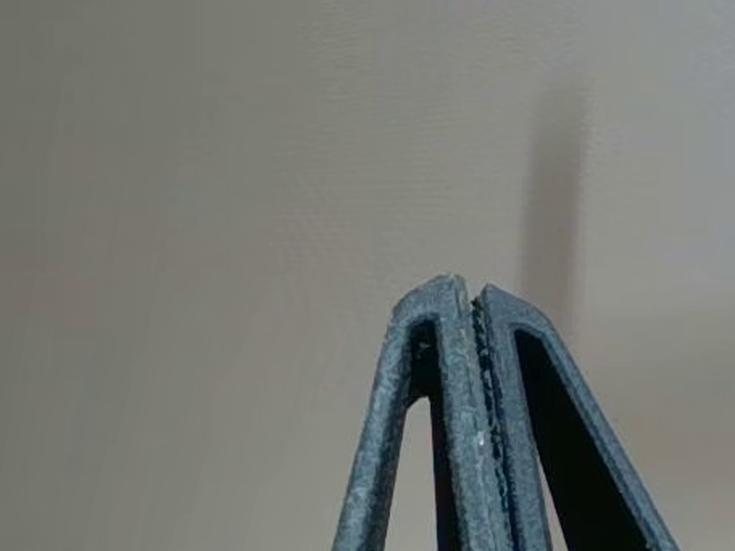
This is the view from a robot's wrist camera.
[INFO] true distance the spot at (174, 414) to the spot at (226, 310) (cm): 8.2
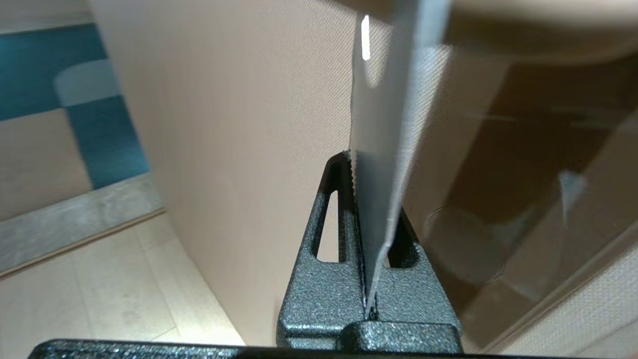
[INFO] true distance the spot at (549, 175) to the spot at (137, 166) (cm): 154.5
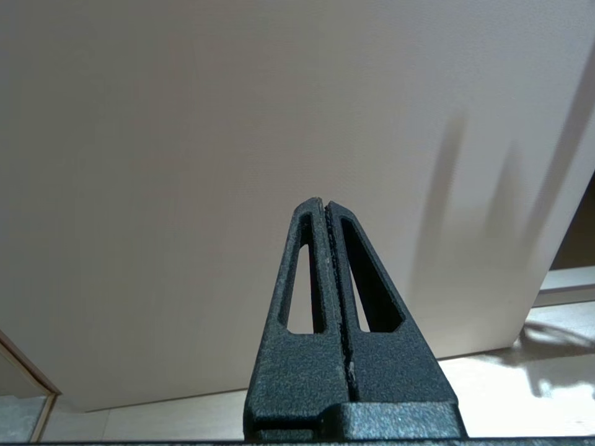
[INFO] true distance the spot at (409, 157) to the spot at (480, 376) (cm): 56.7
